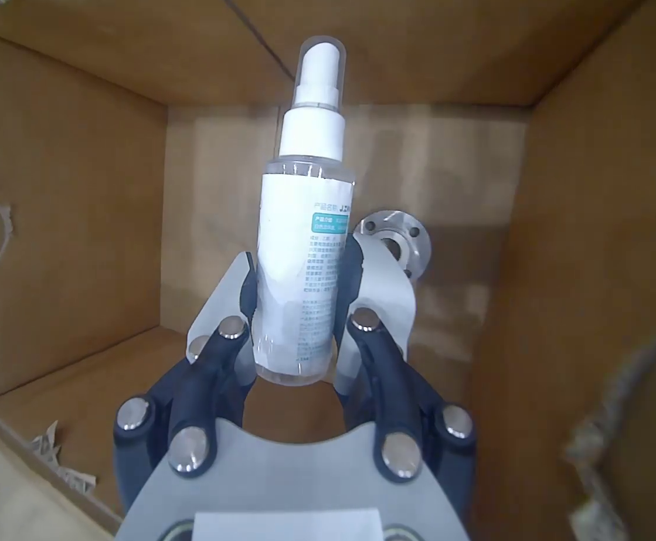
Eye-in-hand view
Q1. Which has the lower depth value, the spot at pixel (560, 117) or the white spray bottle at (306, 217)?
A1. The white spray bottle at (306, 217)

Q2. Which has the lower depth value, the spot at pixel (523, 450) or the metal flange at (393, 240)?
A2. The spot at pixel (523, 450)

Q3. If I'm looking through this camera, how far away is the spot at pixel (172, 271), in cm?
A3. Around 27.0 centimeters

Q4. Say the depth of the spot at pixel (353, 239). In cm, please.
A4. Around 11.2 centimeters

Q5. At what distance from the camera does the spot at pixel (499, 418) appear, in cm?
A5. Around 14.6 centimeters

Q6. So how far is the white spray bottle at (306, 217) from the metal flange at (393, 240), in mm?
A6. Around 103 millimeters

